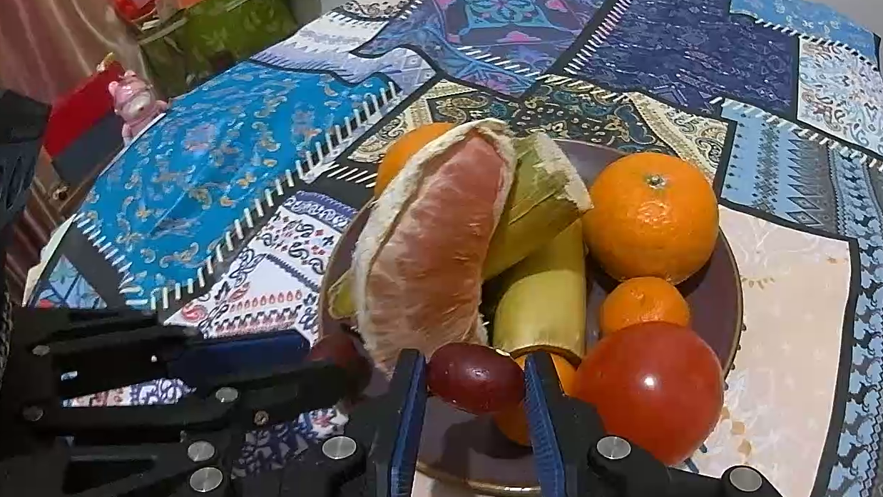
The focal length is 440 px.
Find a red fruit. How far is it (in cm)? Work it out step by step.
Pixel: (477, 379)
Edge pixels: (464, 409), (488, 347)
Size in the image = sqrt((488 - 464)^2 + (409 - 347)^2) = 66 px
Physical size ≈ 1.8 cm
Distance = focal length * physical size / size in the image = 440 * 1.8 / 66 = 12.0 cm
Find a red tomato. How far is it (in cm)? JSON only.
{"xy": [652, 379], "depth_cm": 11.4}
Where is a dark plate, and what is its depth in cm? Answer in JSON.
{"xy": [461, 447], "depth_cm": 15.3}
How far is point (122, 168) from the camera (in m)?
0.290
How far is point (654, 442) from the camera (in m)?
0.110
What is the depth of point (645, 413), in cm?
11.1
